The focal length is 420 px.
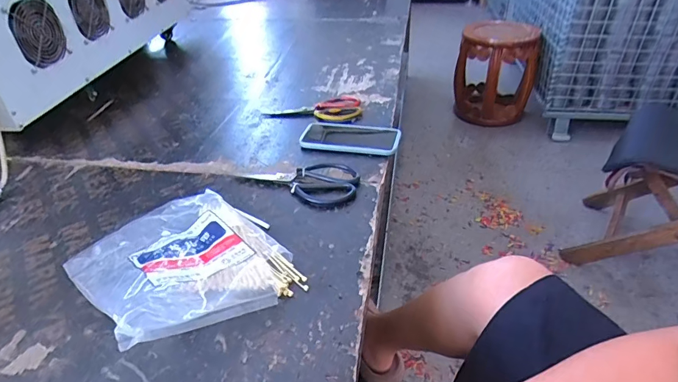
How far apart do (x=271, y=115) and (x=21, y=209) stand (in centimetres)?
44.1

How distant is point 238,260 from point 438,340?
307 millimetres

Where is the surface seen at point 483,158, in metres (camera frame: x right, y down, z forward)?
(0.551, -0.125, 1.592)

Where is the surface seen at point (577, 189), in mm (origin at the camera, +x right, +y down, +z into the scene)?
(819, -5, 1431)

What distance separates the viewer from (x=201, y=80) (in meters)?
1.030

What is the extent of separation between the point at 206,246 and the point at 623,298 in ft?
3.614

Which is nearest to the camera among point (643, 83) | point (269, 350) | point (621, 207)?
point (269, 350)

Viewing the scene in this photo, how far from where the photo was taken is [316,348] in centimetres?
41.2

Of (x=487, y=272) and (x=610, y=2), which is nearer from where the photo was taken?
(x=487, y=272)

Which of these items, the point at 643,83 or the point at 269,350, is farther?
the point at 643,83

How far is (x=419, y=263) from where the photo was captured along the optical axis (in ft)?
4.021

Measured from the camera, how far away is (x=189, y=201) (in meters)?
0.605

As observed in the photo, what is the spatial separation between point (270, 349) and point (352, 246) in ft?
0.532

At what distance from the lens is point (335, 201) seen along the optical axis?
1.941 feet

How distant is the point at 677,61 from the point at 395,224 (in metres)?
1.145

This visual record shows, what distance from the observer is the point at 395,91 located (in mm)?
866

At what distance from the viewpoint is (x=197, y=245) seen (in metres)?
0.513

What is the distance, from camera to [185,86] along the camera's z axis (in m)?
1.003

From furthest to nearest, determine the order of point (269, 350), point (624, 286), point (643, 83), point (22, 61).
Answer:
point (643, 83)
point (624, 286)
point (22, 61)
point (269, 350)

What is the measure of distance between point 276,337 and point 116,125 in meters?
0.628

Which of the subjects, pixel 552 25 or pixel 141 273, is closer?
pixel 141 273

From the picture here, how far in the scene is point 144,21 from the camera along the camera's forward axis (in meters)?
1.075

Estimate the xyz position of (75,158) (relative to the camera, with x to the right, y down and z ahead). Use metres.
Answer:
(-0.456, -0.056, 0.721)
